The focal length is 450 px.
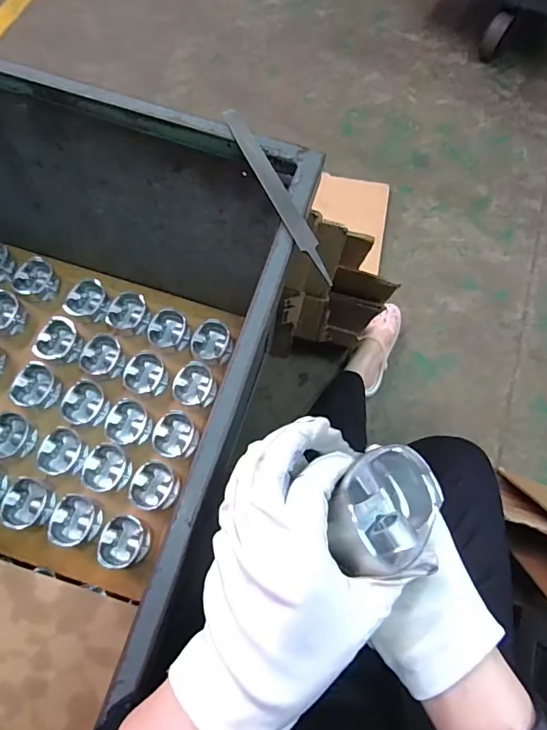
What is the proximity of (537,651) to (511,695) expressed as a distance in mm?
583

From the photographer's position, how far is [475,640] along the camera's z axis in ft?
0.886

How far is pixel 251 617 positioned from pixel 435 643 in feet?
0.407

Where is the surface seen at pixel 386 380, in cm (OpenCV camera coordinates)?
(28.4, 3.9, 113.4)

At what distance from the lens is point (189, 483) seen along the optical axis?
366mm

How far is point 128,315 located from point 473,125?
124.6 centimetres

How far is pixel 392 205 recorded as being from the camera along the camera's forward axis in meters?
1.329

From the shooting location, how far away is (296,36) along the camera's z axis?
151.6 cm

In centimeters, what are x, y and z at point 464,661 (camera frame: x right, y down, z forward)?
(11.4, 17.6, 26.8)

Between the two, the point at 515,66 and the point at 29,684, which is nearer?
the point at 29,684

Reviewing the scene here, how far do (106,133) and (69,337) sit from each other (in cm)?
38.8

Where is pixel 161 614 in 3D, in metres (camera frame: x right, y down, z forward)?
(-0.083, 0.185, 0.335)

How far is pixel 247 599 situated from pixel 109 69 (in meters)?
1.591

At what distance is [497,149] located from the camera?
4.507 feet

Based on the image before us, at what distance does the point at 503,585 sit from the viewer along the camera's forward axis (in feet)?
1.709

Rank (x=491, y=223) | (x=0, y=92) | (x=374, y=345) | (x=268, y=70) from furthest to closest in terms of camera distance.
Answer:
(x=268, y=70)
(x=491, y=223)
(x=374, y=345)
(x=0, y=92)

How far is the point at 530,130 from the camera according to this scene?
58.38 inches

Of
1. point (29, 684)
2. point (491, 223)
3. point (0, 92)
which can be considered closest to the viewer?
point (0, 92)

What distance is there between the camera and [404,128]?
1413 mm

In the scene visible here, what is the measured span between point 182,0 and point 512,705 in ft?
6.390

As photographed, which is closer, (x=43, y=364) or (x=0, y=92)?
(x=0, y=92)

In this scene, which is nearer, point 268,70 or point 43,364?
point 43,364

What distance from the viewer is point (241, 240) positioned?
665mm
